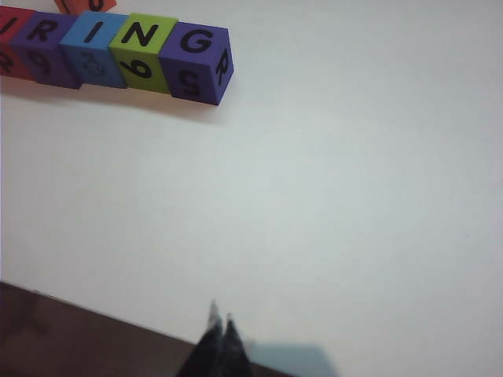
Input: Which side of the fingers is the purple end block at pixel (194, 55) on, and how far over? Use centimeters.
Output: 5.1 centimeters to the left
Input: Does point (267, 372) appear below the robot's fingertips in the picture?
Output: yes
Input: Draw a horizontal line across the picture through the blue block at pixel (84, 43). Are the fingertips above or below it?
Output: below
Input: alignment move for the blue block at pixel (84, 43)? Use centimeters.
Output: 15.5 centimeters to the left and 2.2 centimeters up
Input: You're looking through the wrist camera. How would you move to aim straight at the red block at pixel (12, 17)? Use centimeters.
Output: 24.3 centimeters to the left and 4.0 centimeters up
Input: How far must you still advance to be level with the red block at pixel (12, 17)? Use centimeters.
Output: 32.7 centimeters
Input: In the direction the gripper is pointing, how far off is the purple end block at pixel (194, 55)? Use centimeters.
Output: 26.7 centimeters
